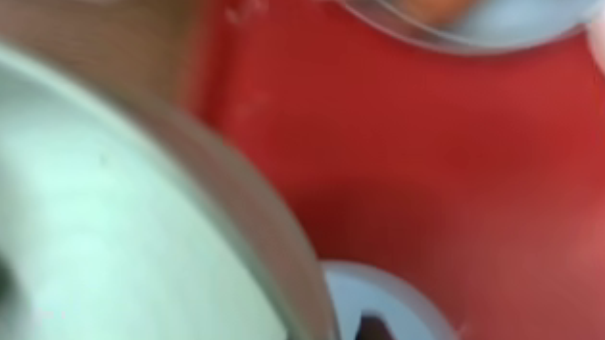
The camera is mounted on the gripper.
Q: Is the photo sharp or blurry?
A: The photo is blurry.
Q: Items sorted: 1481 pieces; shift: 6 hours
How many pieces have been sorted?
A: 1481 pieces
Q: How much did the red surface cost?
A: I can't tell its price from the photo.
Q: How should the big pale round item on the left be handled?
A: Grip it gently by its rim and keep it level in case it holds anything.
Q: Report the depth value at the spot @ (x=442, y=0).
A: 9.7 inches
